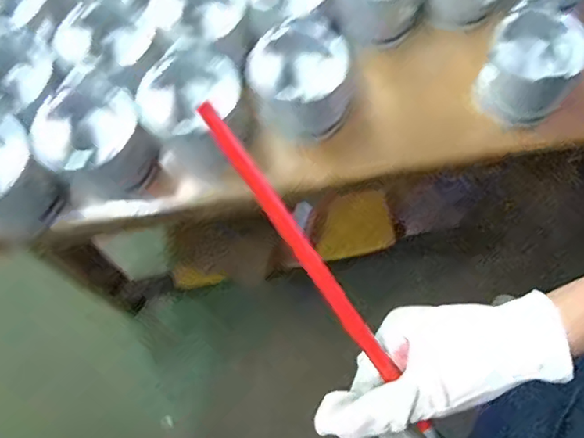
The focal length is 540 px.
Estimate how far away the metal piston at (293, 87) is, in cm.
55.1
